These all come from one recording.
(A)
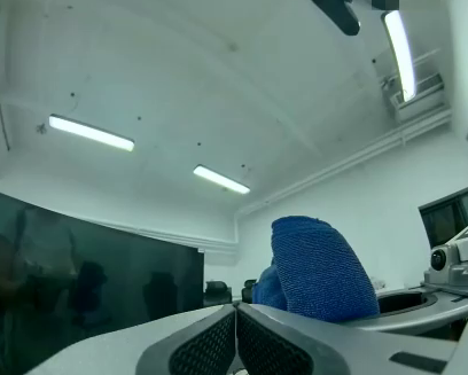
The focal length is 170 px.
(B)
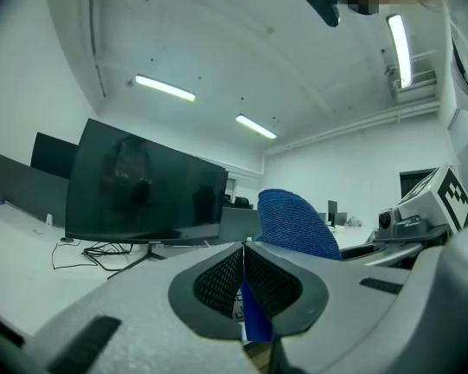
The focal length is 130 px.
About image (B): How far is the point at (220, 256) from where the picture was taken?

The point at (220, 256) sits 0.09 meters from the camera.

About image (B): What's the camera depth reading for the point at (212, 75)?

The camera sees the point at (212, 75) at a depth of 2.07 meters.

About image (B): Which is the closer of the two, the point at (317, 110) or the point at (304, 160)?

Out of the point at (317, 110) and the point at (304, 160), closest to the camera is the point at (317, 110).

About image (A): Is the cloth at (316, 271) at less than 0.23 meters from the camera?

yes

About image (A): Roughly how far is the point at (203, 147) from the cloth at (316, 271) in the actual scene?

As the crow flies, the point at (203, 147) to the cloth at (316, 271) is 3.12 meters.

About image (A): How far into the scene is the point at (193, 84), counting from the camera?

Along the camera's viewing axis, the point at (193, 84) is 2.16 meters out.

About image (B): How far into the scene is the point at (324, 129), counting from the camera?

The depth of the point at (324, 129) is 2.69 meters.

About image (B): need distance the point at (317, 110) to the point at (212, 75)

In the real scene, the point at (317, 110) and the point at (212, 75) are separated by 2.54 meters, point to point.

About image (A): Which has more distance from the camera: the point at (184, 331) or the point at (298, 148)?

Comparing the point at (298, 148) with the point at (184, 331), the object at greater depth is the point at (298, 148).

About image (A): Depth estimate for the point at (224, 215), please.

From where the picture was taken, the point at (224, 215) is about 4.16 meters away.

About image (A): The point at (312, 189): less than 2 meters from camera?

no

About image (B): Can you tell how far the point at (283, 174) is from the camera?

The distance from the camera to the point at (283, 174) is 3.65 meters.

